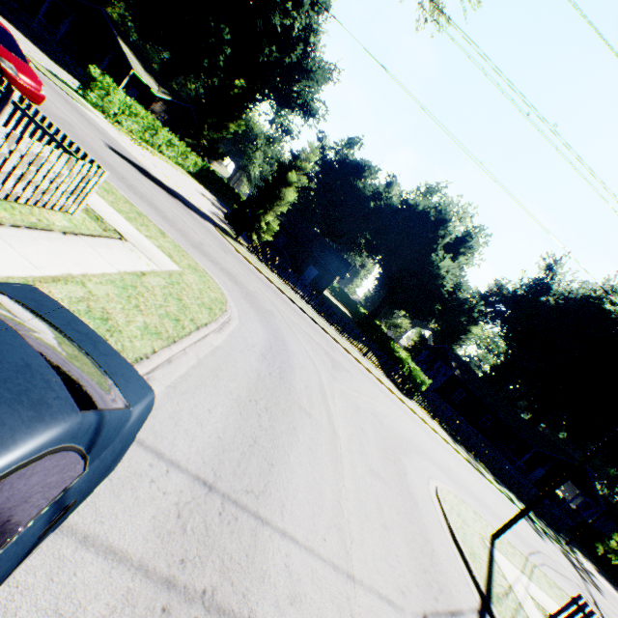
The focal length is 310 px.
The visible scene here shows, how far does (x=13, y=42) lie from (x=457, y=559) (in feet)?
70.2

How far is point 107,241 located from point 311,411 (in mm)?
6515

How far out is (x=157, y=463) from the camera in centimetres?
373

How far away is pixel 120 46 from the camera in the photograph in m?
30.5

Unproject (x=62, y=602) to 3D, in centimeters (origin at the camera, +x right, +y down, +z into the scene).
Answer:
(-180, 214, 226)

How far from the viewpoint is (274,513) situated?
446 centimetres

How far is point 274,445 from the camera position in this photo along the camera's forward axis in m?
5.81

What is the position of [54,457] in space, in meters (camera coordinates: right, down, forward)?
(-1.30, 0.76, 1.58)

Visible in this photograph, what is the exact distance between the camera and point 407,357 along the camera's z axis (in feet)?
93.1

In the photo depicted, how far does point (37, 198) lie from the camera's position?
6043 mm

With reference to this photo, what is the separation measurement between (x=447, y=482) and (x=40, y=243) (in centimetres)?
1542

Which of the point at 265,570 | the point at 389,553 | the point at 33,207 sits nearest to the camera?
the point at 265,570

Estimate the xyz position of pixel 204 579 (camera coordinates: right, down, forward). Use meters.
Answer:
(-1.04, 2.69, 3.07)

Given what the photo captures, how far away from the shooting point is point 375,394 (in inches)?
642

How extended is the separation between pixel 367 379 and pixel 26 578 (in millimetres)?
16832

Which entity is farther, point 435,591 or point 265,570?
point 435,591

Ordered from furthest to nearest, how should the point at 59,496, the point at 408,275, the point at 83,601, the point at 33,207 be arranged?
1. the point at 408,275
2. the point at 33,207
3. the point at 83,601
4. the point at 59,496

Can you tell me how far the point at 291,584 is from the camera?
374 cm

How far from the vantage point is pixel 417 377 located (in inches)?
967

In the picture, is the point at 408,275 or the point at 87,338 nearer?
the point at 87,338

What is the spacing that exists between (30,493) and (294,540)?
3.86m

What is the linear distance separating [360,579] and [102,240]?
8196mm

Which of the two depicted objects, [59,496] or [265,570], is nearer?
[59,496]
